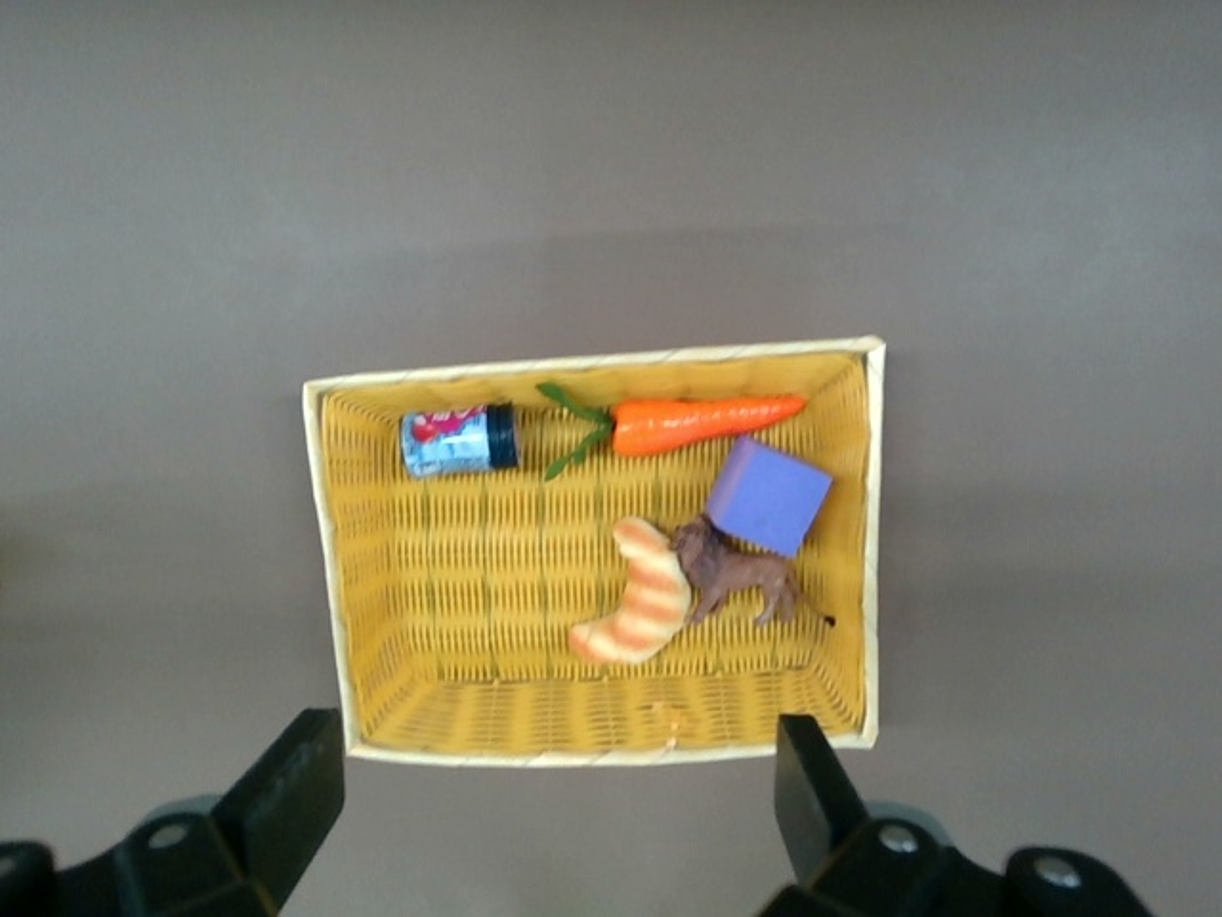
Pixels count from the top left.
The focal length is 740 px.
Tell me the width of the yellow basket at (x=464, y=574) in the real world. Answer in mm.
I'd put it at 377 millimetres.
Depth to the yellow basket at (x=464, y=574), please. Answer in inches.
It's roughly 22.7 inches from the lens.
